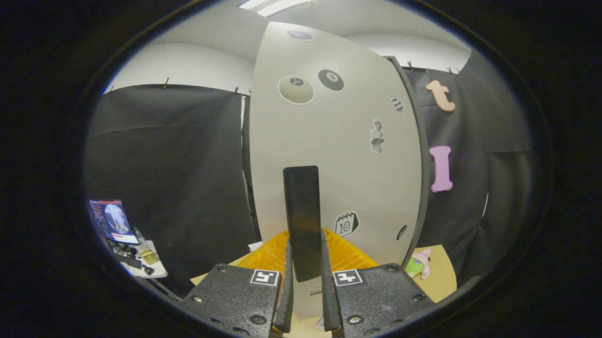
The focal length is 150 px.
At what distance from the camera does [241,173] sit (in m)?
1.154

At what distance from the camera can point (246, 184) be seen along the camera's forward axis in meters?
1.190

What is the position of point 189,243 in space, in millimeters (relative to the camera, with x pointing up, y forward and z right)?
(-558, 744, -826)

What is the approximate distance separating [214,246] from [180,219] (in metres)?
0.357

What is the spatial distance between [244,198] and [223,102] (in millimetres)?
923

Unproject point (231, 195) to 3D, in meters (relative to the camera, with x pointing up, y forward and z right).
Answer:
(-0.184, 1.082, -0.575)

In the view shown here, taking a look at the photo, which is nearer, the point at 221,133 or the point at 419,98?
the point at 419,98

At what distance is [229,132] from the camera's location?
3.485 ft

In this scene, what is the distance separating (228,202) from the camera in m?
1.054

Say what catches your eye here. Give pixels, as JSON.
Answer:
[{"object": "screen", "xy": [112, 220]}, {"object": "shoe cabinet door", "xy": [348, 165]}, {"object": "black upright handle", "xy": [302, 201]}]

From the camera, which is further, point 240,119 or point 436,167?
point 240,119

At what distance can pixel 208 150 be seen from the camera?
0.927 meters

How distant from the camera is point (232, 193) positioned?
1086 mm

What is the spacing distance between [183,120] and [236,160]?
563 mm

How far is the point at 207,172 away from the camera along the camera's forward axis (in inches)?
36.64

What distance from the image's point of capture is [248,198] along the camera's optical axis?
3.915ft

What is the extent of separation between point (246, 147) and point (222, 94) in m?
0.576
